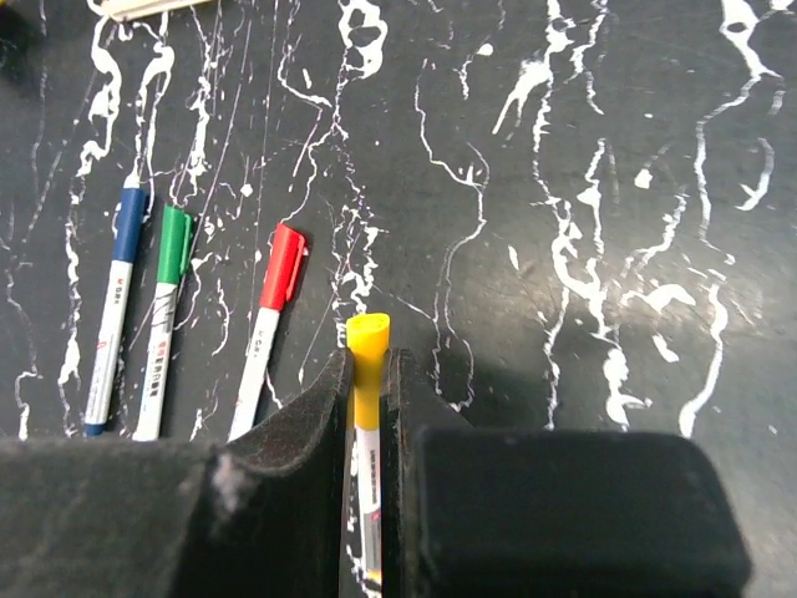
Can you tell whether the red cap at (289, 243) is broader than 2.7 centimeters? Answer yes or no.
No.
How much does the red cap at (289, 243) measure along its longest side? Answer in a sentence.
In real life, the red cap at (289, 243) is about 4.0 centimeters long.
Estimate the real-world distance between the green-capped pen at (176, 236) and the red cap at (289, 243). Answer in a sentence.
The Euclidean distance from the green-capped pen at (176, 236) to the red cap at (289, 243) measures 7.1 centimeters.
